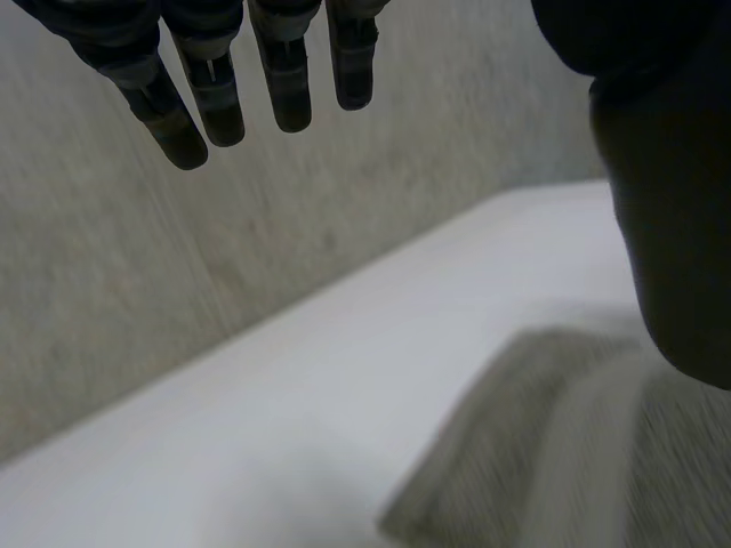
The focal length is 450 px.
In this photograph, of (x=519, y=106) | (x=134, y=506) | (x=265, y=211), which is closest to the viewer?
(x=134, y=506)

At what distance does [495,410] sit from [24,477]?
1.728 feet

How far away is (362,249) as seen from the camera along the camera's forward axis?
2.660ft

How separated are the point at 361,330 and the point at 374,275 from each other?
8.20 inches

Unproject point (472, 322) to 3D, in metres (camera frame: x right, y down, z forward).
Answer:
(0.108, 0.046, 0.457)

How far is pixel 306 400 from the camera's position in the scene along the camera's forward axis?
17.02 inches

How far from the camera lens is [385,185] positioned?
827 mm

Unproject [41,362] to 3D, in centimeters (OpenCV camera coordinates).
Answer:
(-41.5, 10.8, 56.7)

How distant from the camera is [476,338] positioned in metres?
0.422

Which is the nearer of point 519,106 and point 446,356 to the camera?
point 446,356

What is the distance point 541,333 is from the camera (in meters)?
0.389

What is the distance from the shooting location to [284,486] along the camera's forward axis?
32.5 centimetres

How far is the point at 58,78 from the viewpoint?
21.79 inches

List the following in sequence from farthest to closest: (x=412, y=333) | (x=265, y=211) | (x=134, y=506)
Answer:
(x=265, y=211)
(x=412, y=333)
(x=134, y=506)

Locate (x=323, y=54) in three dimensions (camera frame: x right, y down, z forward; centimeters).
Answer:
(-7.1, -37.2, 74.1)

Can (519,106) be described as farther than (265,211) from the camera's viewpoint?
Yes

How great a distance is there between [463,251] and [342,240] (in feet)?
0.717

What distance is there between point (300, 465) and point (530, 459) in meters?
0.169

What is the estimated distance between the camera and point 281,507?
306 millimetres

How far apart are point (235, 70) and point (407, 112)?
1.056 feet

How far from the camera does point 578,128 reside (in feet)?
3.676

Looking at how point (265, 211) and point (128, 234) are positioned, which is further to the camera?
point (265, 211)

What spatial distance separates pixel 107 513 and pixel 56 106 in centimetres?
48.0
